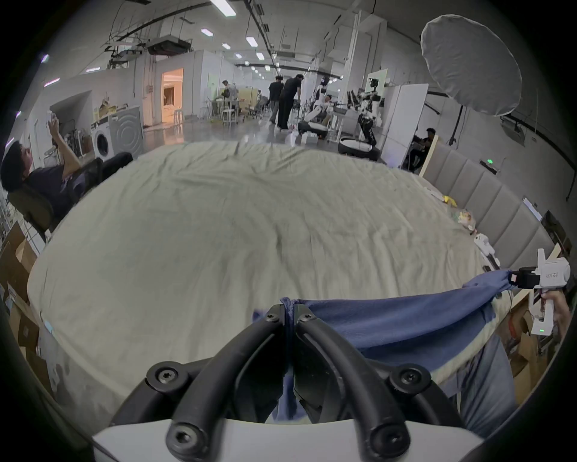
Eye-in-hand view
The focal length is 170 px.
Behind the surface at x=305, y=143, at a greater camera distance, sits the surface at x=283, y=114, by 47.2cm.
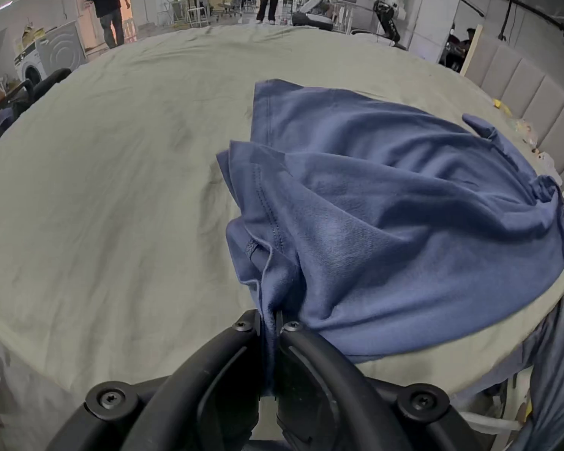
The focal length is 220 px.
Behind the surface at x=116, y=269, at a greater camera distance, sits the surface at x=265, y=131, by 8.0cm.
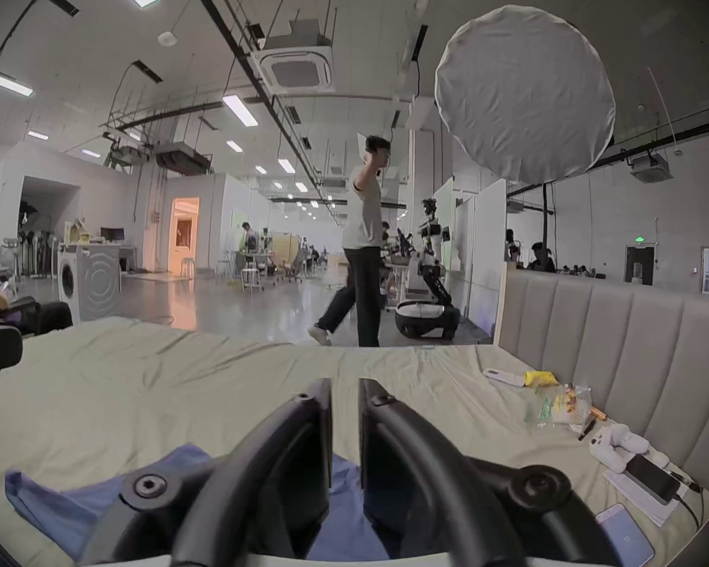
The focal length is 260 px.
Behind the surface at x=232, y=365, at a greater camera distance, sits the surface at x=555, y=247, by 599.1cm.
